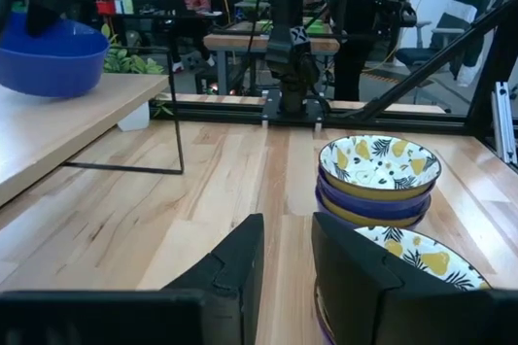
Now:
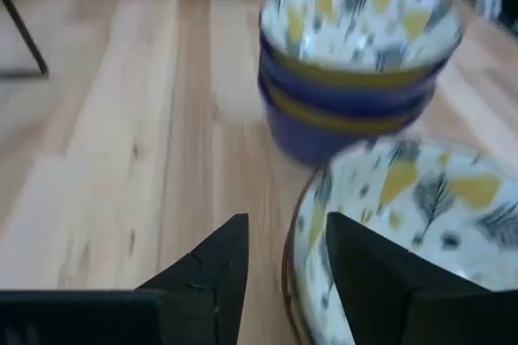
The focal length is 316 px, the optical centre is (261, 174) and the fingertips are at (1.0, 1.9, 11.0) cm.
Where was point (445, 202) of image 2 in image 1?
[421, 267]
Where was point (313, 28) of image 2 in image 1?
[354, 163]
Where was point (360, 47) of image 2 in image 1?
[384, 175]
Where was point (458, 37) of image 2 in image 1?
[438, 173]
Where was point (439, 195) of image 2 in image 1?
[417, 263]
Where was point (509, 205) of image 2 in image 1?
[455, 271]
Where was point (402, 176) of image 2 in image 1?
[394, 248]
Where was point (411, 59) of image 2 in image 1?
[415, 185]
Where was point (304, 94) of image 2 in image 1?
[342, 200]
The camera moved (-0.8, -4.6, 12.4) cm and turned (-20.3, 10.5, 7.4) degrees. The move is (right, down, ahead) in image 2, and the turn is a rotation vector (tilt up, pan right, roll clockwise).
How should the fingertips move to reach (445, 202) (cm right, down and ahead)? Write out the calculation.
In image 1: (421, 267)
Lens distortion: small
With the camera's turn undone = (421, 267) rotated by (20.3, -10.5, -7.4) degrees = (353, 134)
Parallax in x = 353 - 445 = -92 px
Pixels from centre = 353 - 261 = 92 px
Depth = (focal length × move right - pixels from centre × move ahead) / parallax = (316 × (-0.8) - 92 × 12.4) / (-92) = (-252.8 - 1140.8) / (-92) = -1393.6 / (-92) = 15.1 cm
Right of the camera = (x - centre x) × depth / focal length = (445 - 261) × 15.1 / 316 = 8.8 cm
Down from the camera = (y - centre y) × depth / focal length = (202 - 174) × 15.1 / 316 = 1.3 cm
From the fingertips = (right, down, depth) - fingertips = (8.8, 1.3, 15.1) - (1.0, 1.9, 11.0) = (7.8, -0.6, 4.1) cm
Between the fingers? no
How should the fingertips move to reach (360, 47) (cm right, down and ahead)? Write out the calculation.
In image 1: (384, 175)
Lens distortion: small
With the camera's turn undone = (384, 175) rotated by (20.3, -10.5, -7.4) degrees = (319, 48)
Parallax in x = 319 - 360 = -41 px
Pixels from centre = 319 - 261 = 58 px
Depth = (focal length × move right - pixels from centre × move ahead) / parallax = (316 × (-0.8) - 58 × 12.4) / (-41) = (-252.8 - 719.2) / (-41) = -972 / (-41) = 23.7 cm
Right of the camera = (x - centre x) × depth / focal length = (360 - 261) × 23.7 / 316 = 7.4 cm
Down from the camera = (y - centre y) × depth / focal length = (47 - 174) × 23.7 / 316 = -9.5 cm
From the fingertips = (right, down, depth) - fingertips = (7.4, -9.5, 23.7) - (1.0, 1.9, 11.0) = (6.4, -11.4, 12.7) cm
Between the fingers? no
